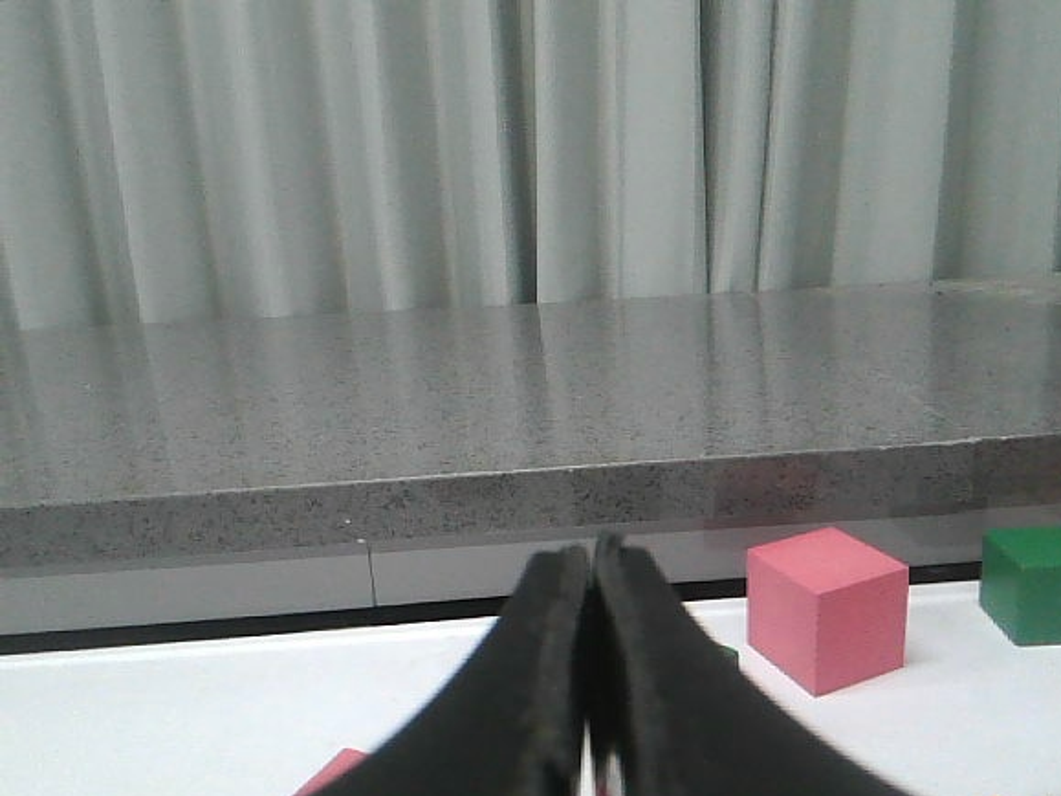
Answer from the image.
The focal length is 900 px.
Work out how far the pink cube at (829, 597) is from the camera's viewpoint. Measure in centimetres. -> 45.8
Hey, how wide's the pink cube at (829, 597)? Measure in centimetres. -> 8.4
So how far away from us is the green cube at (1045, 578) in this picture? Measure in centimetres. -> 49.5
